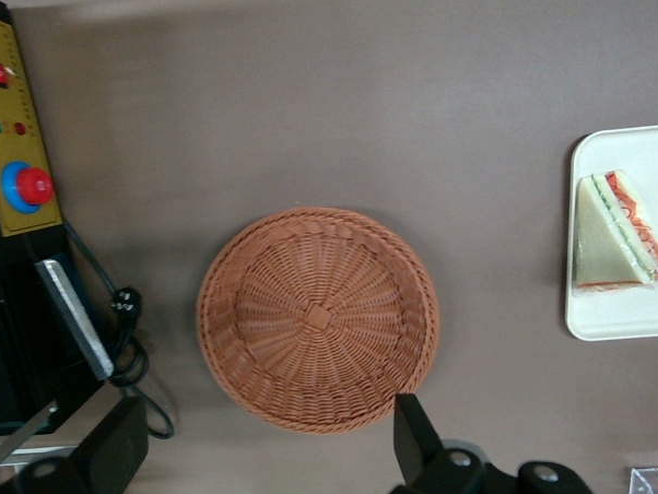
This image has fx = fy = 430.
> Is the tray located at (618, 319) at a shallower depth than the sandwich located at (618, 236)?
No.
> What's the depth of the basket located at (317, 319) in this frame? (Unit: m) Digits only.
0.552
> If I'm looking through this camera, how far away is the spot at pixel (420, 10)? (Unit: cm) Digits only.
48.4
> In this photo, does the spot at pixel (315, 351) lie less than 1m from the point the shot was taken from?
Yes.
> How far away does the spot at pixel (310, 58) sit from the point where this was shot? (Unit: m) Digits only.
0.498
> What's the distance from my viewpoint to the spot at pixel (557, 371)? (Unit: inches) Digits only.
22.6
